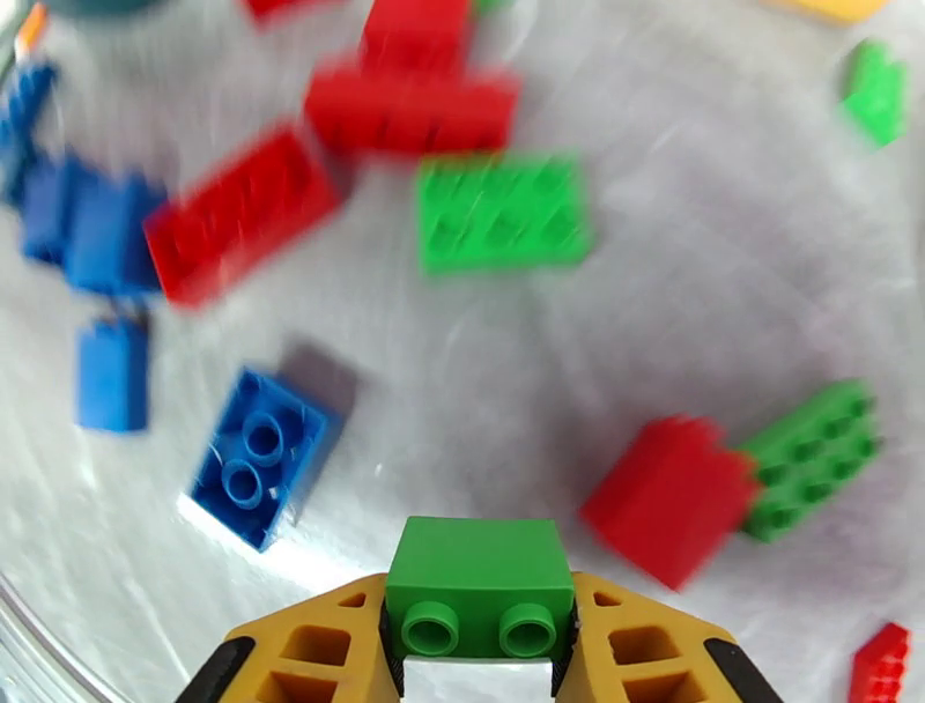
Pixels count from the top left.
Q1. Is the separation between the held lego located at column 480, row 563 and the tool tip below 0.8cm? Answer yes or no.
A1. no

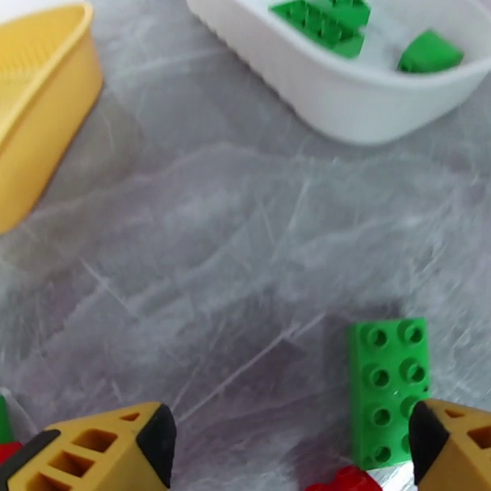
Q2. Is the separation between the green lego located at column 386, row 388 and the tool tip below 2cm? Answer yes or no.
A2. no

